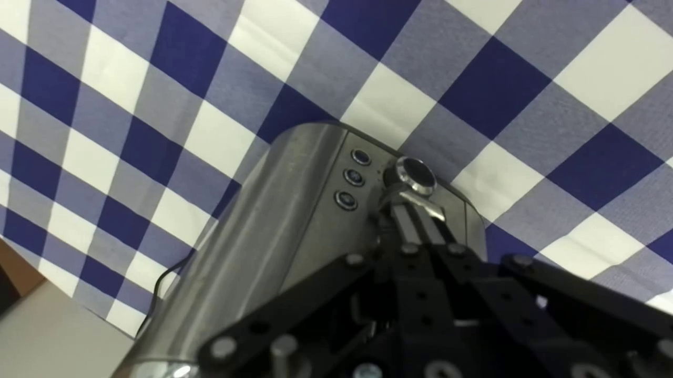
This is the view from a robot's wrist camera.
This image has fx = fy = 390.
Weighing pixel (472, 209) against pixel (627, 298) for camera distance, the nearer is pixel (627, 298).
Looking at pixel (668, 203) and pixel (243, 286), the one further back is pixel (668, 203).
The direct distance between pixel (472, 209) and pixel (243, 286) works out to 15.1 cm.
The image puts pixel (630, 63) at a depth of 19.4 cm.
